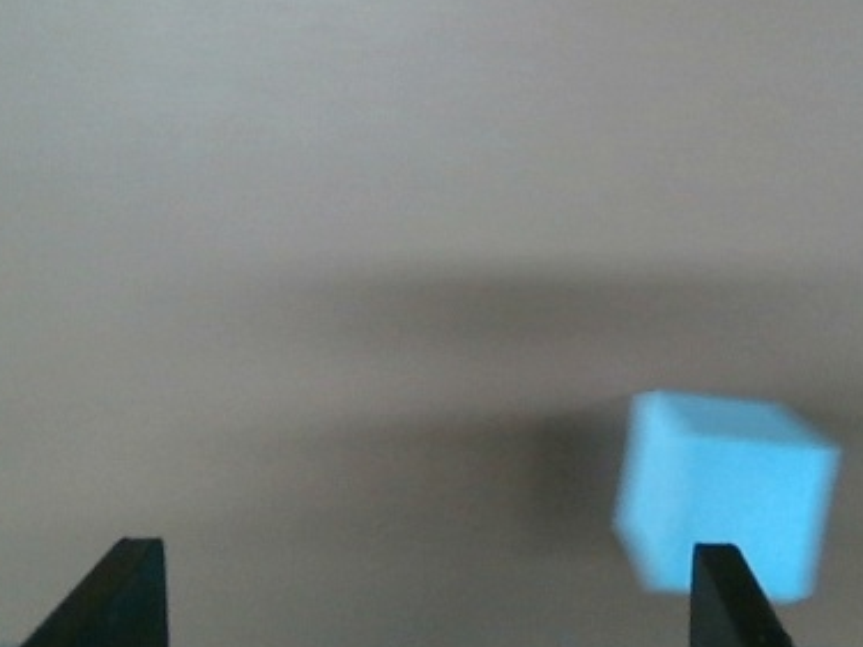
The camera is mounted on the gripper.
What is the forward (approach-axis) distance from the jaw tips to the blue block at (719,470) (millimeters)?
140 millimeters
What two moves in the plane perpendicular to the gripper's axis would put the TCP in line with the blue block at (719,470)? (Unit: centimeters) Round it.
Right: 9 centimeters, down: 4 centimeters
